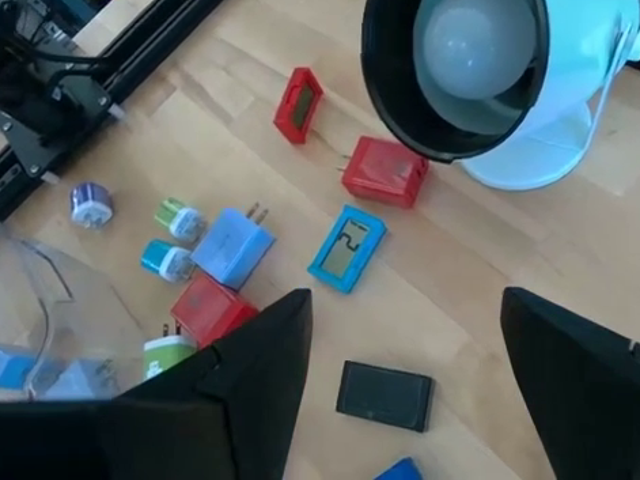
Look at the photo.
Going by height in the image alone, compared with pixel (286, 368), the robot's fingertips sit higher.
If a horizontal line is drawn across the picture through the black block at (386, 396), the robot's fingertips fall above it.
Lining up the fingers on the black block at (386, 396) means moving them 0.0 centimetres to the left and 14.9 centimetres down.
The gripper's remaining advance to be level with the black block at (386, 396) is 14.1 centimetres.
